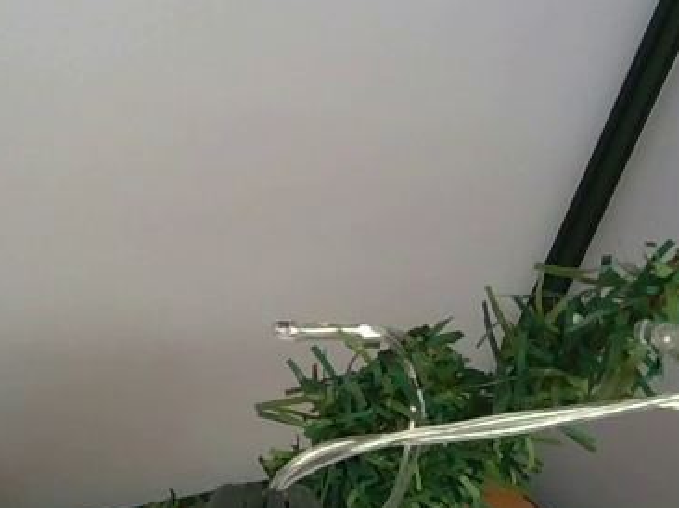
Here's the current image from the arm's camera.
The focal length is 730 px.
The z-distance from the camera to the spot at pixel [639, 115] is 860 mm.
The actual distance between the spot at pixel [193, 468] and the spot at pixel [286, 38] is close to 436 mm.
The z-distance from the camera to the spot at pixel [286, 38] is 566 mm.
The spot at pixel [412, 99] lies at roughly 675 mm from the camera.
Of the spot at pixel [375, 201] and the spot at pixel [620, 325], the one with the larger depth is the spot at pixel [375, 201].
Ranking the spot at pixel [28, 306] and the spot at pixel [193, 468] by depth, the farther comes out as the spot at pixel [193, 468].
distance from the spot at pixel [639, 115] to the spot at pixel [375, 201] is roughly 354 mm
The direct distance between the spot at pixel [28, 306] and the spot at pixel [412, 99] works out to 381 mm.
